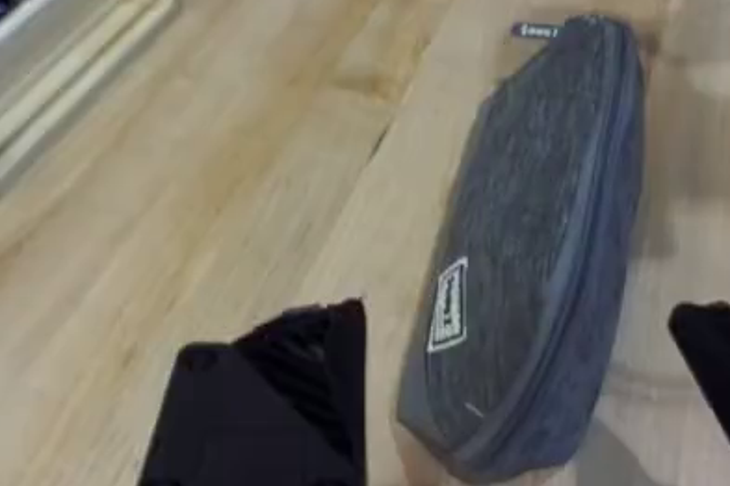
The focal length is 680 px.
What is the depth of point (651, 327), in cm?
31.9
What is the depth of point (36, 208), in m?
0.345
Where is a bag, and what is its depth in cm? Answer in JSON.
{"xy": [513, 340], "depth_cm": 22.6}
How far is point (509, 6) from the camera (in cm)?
45.5
